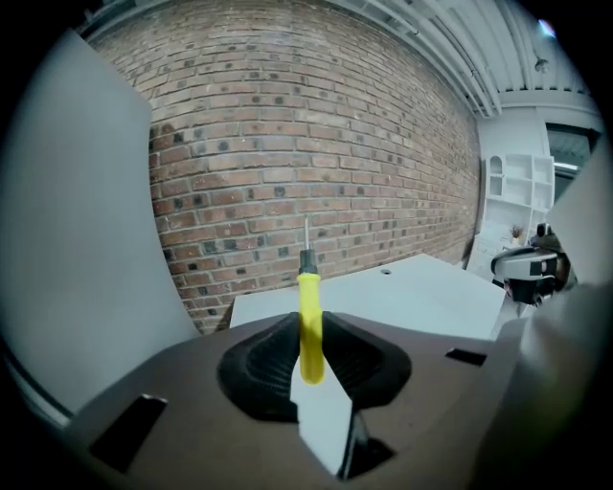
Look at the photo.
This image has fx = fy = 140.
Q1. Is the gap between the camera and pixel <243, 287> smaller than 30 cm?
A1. No.

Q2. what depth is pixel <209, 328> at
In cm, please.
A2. 54.9 cm.

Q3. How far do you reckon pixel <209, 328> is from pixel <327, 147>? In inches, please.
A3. 37.4 in.

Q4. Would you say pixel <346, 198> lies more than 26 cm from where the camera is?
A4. Yes.

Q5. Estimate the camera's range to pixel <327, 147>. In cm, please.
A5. 50.0 cm.

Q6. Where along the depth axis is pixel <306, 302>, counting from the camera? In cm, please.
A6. 10.5 cm.

